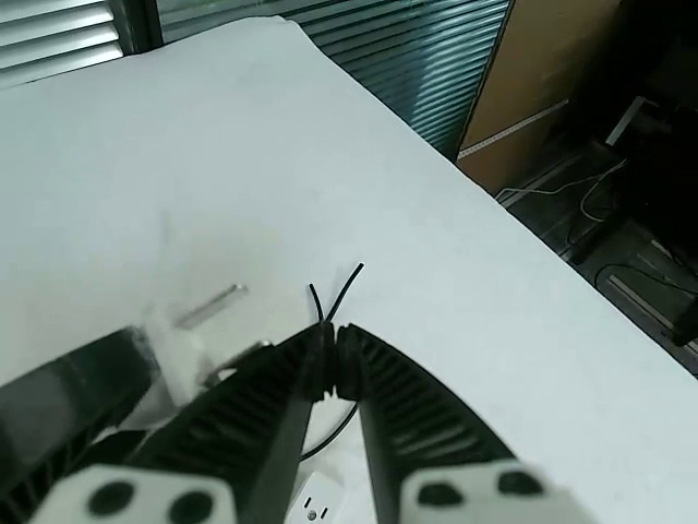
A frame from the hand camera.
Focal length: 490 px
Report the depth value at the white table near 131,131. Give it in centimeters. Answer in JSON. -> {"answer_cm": 48.7}
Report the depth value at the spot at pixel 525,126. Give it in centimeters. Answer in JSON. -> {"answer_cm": 135.5}
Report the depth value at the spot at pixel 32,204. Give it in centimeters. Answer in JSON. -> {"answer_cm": 42.6}
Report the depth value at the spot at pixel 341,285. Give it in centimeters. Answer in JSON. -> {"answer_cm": 42.3}
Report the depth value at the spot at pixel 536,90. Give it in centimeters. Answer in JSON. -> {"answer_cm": 124.9}
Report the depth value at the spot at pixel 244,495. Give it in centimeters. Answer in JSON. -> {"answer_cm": 7.9}
